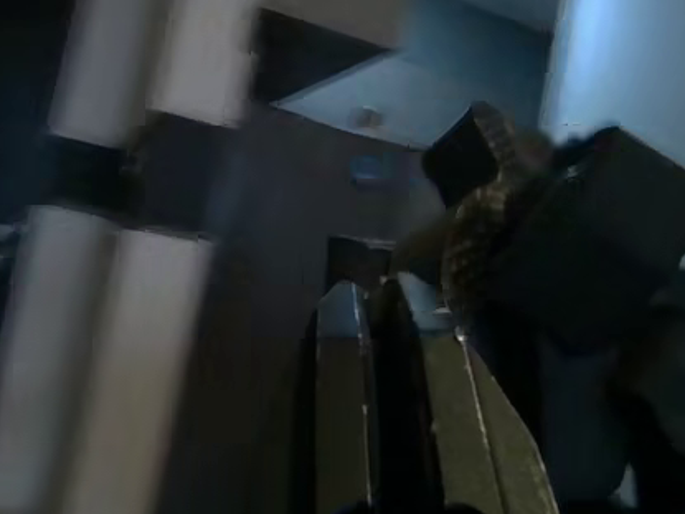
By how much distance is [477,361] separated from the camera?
0.269ft

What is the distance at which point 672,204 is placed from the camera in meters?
0.131

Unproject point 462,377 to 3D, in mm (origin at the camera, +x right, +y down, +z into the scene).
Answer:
(14, 14, 80)

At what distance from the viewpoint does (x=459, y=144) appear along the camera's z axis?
169mm

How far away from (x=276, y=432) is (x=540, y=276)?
0.231 ft

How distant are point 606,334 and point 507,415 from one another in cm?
6.3

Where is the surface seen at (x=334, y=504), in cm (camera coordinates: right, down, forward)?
(-0.1, 2.5, 7.0)

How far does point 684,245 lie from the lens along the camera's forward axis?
0.133m

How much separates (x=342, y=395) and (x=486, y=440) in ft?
0.056

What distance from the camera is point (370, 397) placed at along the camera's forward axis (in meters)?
0.081

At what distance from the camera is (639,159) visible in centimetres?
13.0

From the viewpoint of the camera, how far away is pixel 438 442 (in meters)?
0.073

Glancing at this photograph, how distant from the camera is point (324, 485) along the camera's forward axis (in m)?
0.071

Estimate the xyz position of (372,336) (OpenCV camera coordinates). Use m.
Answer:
(0.004, 0.011, 0.095)

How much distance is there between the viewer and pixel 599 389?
0.135 m
